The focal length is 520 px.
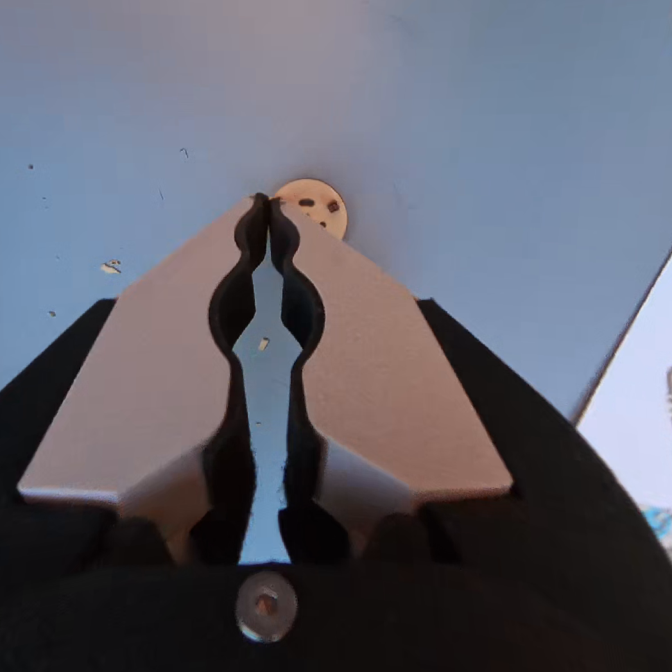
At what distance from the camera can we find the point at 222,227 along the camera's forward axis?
11.3cm

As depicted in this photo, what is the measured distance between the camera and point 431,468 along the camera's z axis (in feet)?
0.24

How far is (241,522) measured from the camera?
19.8 cm

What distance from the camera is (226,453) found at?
0.07 metres

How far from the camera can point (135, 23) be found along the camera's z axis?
5.59 inches

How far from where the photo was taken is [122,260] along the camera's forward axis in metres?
0.17

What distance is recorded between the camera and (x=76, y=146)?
154 millimetres

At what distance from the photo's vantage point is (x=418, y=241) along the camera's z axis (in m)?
0.17
